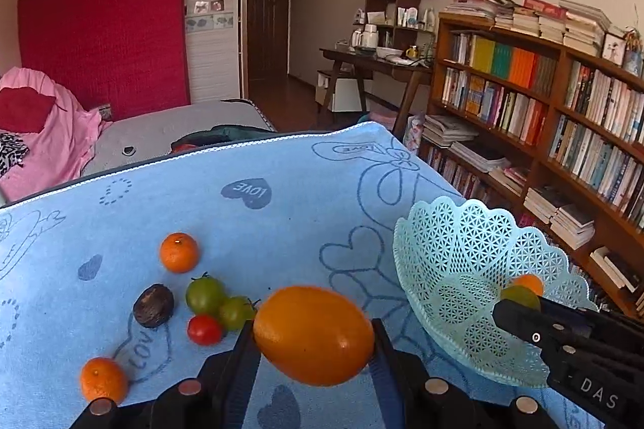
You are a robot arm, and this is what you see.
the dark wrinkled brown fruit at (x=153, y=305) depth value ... 23.0 cm
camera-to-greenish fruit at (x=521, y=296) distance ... 16.3 cm
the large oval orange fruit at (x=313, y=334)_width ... 4.3 cm
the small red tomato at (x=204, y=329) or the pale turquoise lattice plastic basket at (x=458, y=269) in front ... the small red tomato
